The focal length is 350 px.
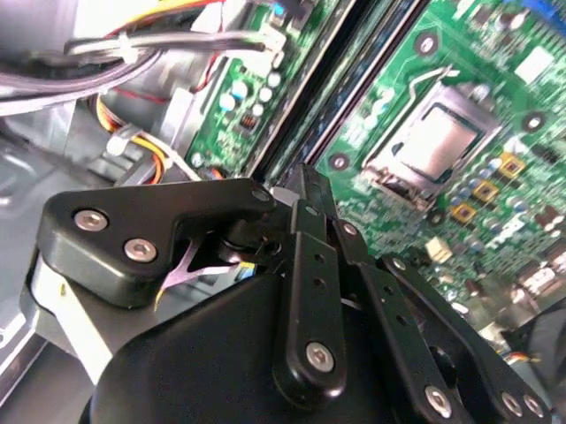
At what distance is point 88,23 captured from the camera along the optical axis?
0.630 feet

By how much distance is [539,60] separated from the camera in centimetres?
17.1

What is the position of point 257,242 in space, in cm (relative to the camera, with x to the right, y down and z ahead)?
(-0.8, 1.1, 11.3)

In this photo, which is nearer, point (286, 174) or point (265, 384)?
point (265, 384)

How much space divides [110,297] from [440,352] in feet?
0.292

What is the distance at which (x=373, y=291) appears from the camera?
3.67 inches

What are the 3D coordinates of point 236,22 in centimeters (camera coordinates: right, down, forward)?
(-2.3, -9.3, 17.4)

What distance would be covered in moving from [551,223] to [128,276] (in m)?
0.239

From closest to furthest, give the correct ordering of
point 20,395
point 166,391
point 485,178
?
point 166,391, point 20,395, point 485,178

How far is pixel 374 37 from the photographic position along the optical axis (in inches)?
6.64

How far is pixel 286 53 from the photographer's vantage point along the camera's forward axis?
0.171m

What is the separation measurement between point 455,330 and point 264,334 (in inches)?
2.38

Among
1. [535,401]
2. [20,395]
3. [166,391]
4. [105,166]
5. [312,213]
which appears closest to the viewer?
[166,391]

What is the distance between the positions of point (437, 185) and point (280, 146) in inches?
3.75

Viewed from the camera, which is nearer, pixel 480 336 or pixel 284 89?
pixel 480 336

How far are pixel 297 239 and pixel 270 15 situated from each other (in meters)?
0.121

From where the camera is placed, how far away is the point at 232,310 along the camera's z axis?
0.075 meters

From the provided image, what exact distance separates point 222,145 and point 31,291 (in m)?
0.140

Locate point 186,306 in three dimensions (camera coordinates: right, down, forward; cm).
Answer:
(-7.4, 7.5, 27.2)

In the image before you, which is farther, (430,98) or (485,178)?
(485,178)

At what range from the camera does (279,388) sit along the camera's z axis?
0.063 meters

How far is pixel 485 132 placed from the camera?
0.186m

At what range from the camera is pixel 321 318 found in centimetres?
7.4
